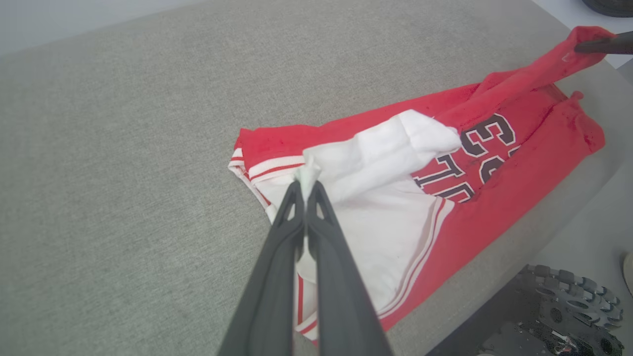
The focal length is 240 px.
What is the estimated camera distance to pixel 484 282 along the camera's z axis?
23.0 cm

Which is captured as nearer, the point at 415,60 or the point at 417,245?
the point at 417,245

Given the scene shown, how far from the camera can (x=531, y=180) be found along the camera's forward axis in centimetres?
25.9

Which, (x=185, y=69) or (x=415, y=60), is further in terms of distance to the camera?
(x=415, y=60)

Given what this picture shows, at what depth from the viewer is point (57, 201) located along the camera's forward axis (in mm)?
195

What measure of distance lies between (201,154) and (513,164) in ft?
1.076

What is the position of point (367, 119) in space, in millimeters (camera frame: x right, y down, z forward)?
(55, -53, 260)

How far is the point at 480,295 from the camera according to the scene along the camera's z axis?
0.226m

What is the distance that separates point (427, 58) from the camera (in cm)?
32.1

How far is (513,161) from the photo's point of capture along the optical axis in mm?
265

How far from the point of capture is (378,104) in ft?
0.902

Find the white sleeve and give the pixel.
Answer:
(376,149)

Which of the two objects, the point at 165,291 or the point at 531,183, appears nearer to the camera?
the point at 165,291

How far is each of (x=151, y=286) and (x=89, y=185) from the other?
0.351 ft

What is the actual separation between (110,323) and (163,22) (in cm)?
35.6

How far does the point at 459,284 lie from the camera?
0.735 ft

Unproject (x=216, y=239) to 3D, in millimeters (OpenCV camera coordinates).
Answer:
(-82, 58, 198)

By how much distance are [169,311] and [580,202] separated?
1.445 feet

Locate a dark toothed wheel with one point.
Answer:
[548,284]
